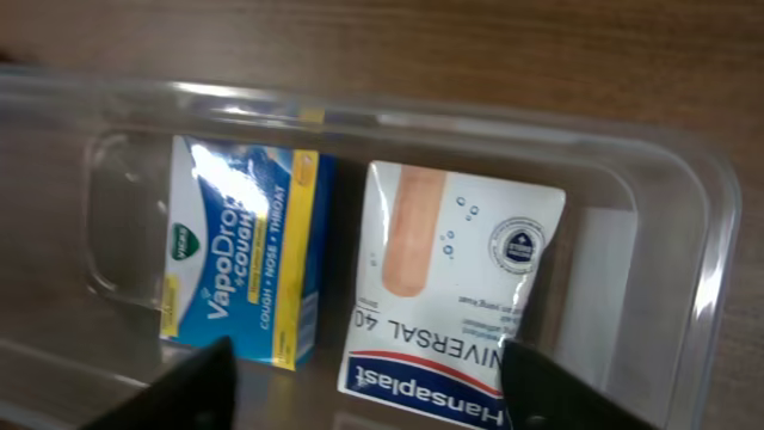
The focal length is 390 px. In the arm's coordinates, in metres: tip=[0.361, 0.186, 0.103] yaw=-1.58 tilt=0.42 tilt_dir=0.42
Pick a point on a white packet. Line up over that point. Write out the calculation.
White packet: at (457, 227)
Where the gripper would land: (410, 286)
Offset right in the image: about 0.019 m
Offset up in the image: about 0.026 m
Image right, in the arm's axes = (cos(yaw), sin(yaw)) = (cos(-1.58), sin(-1.58)) = (-0.009, -1.000)
Image up, in the arm's axes = (-sin(yaw), cos(yaw)) = (1.000, -0.009)
Move = offset right * image right + offset up * image up = 0.019 * (-0.009, -1.000) + 0.026 * (1.000, -0.009) = (0.026, -0.019) m
New position = tip + move = (0.361, 0.186) + (0.026, -0.019) = (0.387, 0.167) m
Distance to move = sqrt(0.026^2 + (-0.019)^2) = 0.032 m
Lined up before moving (within 0.02 m)? 0.032 >= 0.02, so no
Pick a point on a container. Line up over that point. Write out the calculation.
Container: at (624, 311)
Where the gripper would land: (410, 286)
Offset right in the image: about 0.101 m
Offset up in the image: about -0.018 m
Image right, in the arm's axes = (cos(yaw), sin(yaw)) = (cos(-1.58), sin(-1.58)) = (-0.009, -1.000)
Image up, in the arm's axes = (-sin(yaw), cos(yaw)) = (1.000, -0.009)
Move = offset right * image right + offset up * image up = 0.101 * (-0.009, -1.000) + (-0.018) * (1.000, -0.009) = (-0.019, -0.101) m
New position = tip + move = (0.361, 0.186) + (-0.019, -0.101) = (0.342, 0.085) m
Distance to move = sqrt((-0.019)^2 + (-0.101)^2) = 0.103 m
Lined up before moving (within 0.02 m)? 0.103 >= 0.02, so no
